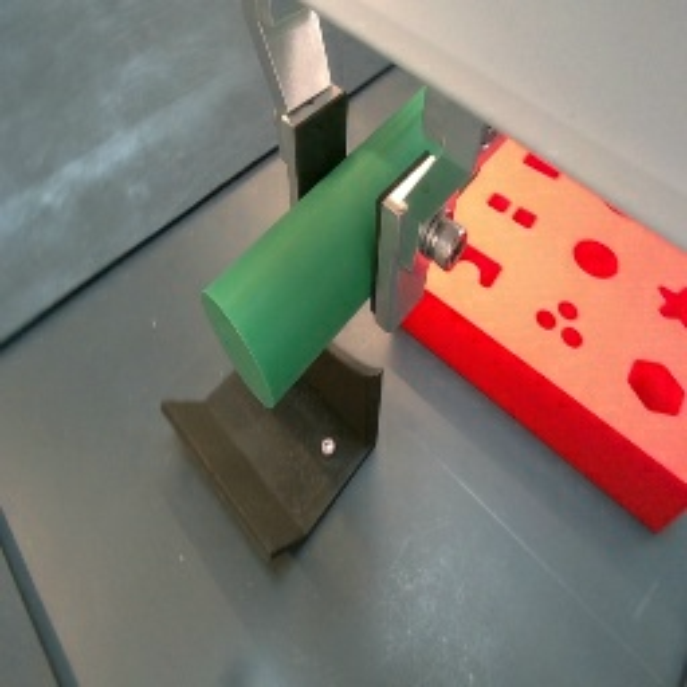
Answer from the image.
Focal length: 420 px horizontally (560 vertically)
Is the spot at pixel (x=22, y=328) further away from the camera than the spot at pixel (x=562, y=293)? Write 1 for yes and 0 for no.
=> 1
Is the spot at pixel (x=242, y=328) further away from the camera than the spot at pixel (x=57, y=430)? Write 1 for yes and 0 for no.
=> 0
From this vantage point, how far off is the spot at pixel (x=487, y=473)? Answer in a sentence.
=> The range from the camera to the spot at pixel (x=487, y=473) is 31.0 centimetres.
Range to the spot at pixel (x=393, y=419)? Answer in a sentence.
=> Looking through the camera, the spot at pixel (x=393, y=419) is about 33.3 centimetres away.
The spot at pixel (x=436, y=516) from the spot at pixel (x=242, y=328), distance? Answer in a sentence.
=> The spot at pixel (x=242, y=328) lies at a distance from the spot at pixel (x=436, y=516) of about 22.3 centimetres.
